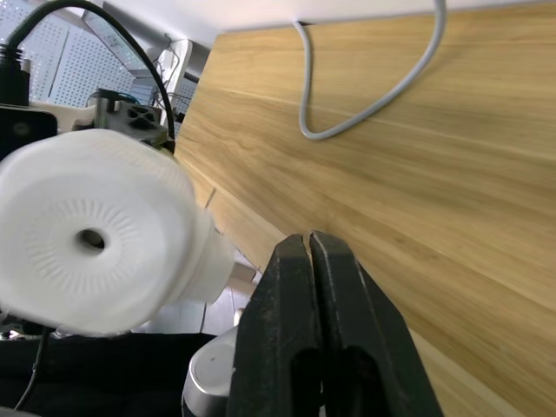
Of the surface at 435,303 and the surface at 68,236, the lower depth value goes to the surface at 68,236.
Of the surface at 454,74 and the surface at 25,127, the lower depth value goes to the surface at 25,127.
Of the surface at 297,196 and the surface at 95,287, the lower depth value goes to the surface at 95,287.
